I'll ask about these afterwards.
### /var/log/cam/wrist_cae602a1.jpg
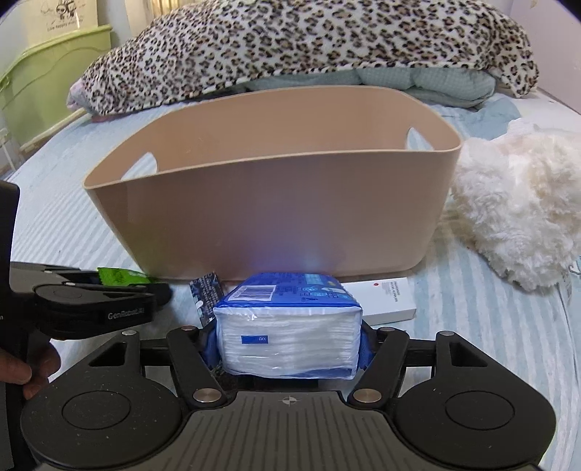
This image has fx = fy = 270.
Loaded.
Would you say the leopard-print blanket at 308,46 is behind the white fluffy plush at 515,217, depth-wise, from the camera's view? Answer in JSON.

{"value": true}

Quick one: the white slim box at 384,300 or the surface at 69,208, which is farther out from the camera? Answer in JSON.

{"value": "surface at 69,208"}

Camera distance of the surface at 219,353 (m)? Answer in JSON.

{"value_m": 0.105}

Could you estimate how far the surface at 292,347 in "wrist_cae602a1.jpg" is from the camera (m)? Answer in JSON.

{"value_m": 0.102}

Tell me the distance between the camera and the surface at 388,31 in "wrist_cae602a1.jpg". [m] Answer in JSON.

{"value_m": 0.430}

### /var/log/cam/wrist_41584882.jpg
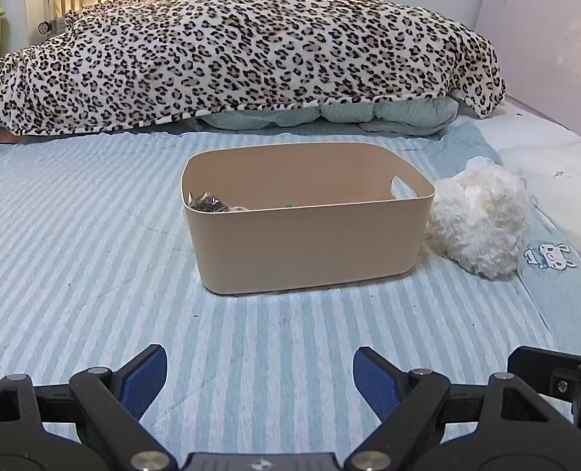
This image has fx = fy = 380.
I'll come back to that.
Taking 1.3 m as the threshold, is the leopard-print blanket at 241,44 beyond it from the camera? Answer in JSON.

{"value": false}

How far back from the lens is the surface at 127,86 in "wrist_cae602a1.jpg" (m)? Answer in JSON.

{"value_m": 0.631}

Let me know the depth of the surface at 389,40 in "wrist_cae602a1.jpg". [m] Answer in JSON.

{"value_m": 0.445}

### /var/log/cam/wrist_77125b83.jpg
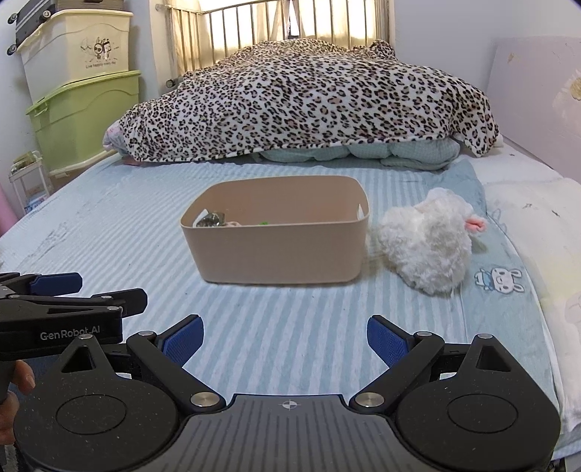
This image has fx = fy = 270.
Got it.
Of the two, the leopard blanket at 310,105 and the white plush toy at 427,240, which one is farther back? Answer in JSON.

{"value": "leopard blanket"}

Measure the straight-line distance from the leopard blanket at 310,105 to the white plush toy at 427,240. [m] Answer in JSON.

{"value_m": 0.605}

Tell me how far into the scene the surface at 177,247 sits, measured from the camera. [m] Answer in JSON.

{"value_m": 0.548}

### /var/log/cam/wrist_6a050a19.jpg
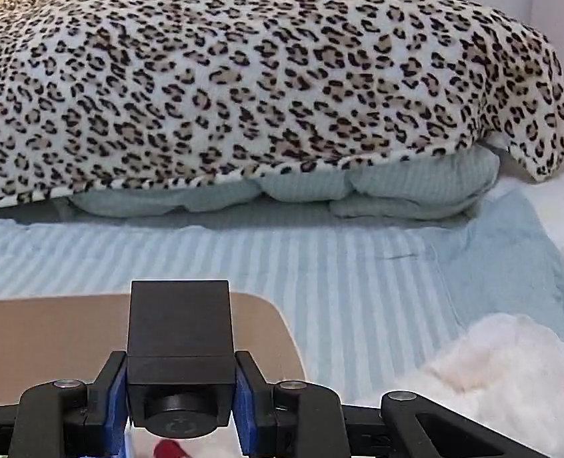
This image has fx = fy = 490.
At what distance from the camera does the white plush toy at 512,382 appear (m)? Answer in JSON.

{"value_m": 0.240}

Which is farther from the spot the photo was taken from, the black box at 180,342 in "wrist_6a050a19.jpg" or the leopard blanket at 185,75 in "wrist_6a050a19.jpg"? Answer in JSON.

{"value": "leopard blanket"}

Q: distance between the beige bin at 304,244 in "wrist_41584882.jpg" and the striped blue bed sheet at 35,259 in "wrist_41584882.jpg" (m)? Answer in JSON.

{"value_m": 0.384}

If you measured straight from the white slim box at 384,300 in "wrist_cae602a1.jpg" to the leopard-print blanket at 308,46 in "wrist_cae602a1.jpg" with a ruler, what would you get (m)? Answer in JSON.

{"value_m": 0.605}

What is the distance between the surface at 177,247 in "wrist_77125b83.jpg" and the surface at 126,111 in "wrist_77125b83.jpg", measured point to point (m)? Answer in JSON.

{"value_m": 1.368}

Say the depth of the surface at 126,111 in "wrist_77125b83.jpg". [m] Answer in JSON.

{"value_m": 1.364}

